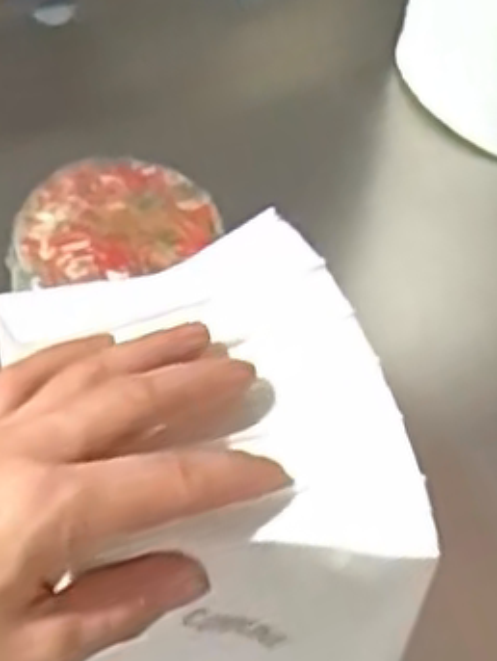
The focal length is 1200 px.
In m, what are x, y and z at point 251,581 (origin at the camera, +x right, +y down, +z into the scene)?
(0.001, 0.078, 0.392)

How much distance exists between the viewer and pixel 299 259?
1.471 ft

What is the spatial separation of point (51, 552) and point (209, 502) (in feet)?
0.169

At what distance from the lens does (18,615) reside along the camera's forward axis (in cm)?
33.6

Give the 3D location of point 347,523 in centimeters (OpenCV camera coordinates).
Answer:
(3.2, 6.0, 39.0)

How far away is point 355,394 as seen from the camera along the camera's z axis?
420mm

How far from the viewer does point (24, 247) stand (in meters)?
0.479

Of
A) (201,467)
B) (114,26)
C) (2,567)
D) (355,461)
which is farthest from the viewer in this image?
(114,26)

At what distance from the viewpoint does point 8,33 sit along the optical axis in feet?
2.363

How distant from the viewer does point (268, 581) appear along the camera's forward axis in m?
0.394

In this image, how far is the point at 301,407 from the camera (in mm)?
415

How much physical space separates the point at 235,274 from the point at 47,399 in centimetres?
9.8

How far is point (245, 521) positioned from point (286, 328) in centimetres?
7.7

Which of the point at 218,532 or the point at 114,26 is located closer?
the point at 218,532

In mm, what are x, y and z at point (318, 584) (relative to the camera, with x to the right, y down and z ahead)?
(23, 81, 400)

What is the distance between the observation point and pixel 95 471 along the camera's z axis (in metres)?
0.349

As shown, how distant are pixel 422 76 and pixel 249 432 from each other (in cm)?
34.0

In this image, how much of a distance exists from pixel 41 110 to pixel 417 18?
0.258 metres

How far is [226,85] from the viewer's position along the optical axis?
822mm

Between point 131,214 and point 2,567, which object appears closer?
point 2,567

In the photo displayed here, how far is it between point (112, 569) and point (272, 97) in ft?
1.705

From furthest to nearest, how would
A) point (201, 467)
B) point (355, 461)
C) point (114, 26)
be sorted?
1. point (114, 26)
2. point (355, 461)
3. point (201, 467)
